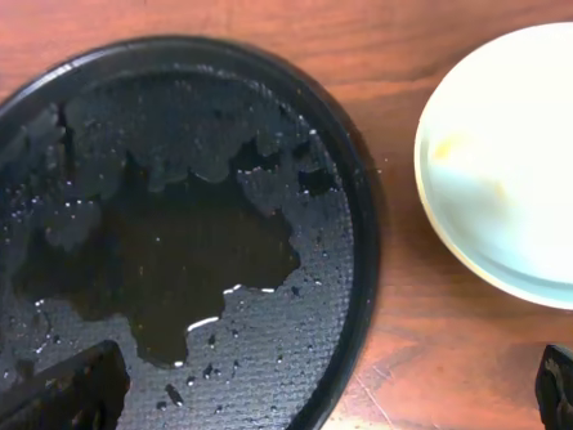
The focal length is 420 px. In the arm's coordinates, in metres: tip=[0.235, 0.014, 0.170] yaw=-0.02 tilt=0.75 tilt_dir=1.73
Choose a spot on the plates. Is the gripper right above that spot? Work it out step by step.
Plates: at (568, 152)
Where the gripper would land: (372, 367)
Offset right in the picture ≈ 0.134 m
Offset up in the picture ≈ 0.138 m
Picture right, in the arm's axes = (cos(yaw), sin(yaw)) = (cos(-0.02), sin(-0.02)) = (1.000, -0.020)
Picture up, in the arm's axes = (-sin(yaw), cos(yaw)) = (0.020, 1.000)
Move = offset right × picture right + offset up × picture up = 0.134 × (1.000, -0.020) + 0.138 × (0.020, 1.000) = (0.137, 0.135) m
New position = tip + move = (0.235, 0.014) + (0.137, 0.135) = (0.372, 0.149) m
Length of the move = √(0.137² + 0.135²) = 0.192 m
Lined up (within 0.02 m)? 0.192 ≥ 0.02, so no
